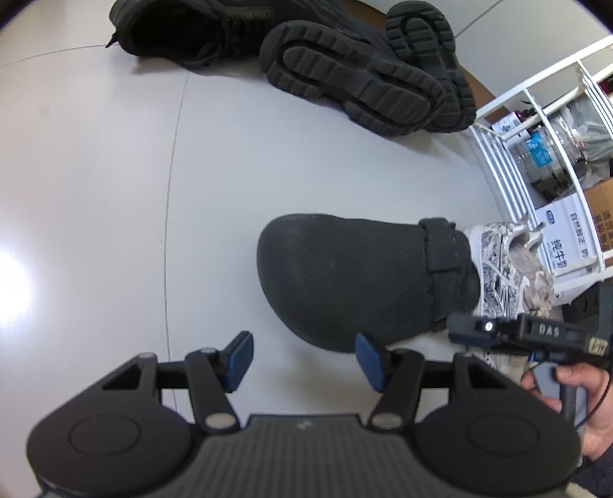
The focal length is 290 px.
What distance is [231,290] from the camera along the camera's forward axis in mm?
237

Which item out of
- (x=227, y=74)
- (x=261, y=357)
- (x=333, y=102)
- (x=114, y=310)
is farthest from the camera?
(x=333, y=102)

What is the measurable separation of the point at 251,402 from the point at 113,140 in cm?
28.3

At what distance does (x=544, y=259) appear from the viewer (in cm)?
55.5

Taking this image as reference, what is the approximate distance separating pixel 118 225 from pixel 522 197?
33.22 inches

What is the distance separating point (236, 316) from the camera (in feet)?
0.77

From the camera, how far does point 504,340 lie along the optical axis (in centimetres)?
18.3

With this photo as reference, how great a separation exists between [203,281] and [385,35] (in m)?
0.44

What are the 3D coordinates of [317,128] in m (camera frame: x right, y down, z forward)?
(0.019, -0.181, 0.326)

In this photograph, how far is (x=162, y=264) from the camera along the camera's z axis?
21.6cm

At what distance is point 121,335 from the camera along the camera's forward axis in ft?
0.62

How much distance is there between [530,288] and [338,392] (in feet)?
0.95

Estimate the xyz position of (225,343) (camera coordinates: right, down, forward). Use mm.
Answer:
(-64, 60, 225)

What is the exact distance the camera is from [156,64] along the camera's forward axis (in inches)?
9.71

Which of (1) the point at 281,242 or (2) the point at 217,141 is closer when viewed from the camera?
(1) the point at 281,242

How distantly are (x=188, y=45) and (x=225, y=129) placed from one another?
0.14m

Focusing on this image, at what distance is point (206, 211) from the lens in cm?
24.2

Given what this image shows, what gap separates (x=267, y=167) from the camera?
0.918 feet

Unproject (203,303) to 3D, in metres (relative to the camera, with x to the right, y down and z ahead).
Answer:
(-0.083, 0.027, 0.224)

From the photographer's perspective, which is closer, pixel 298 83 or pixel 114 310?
pixel 114 310

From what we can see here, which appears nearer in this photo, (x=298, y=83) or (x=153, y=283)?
(x=153, y=283)

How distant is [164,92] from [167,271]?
0.688ft

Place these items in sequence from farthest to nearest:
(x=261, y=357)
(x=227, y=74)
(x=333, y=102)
(x=333, y=102)
(x=227, y=74)
(x=261, y=357)
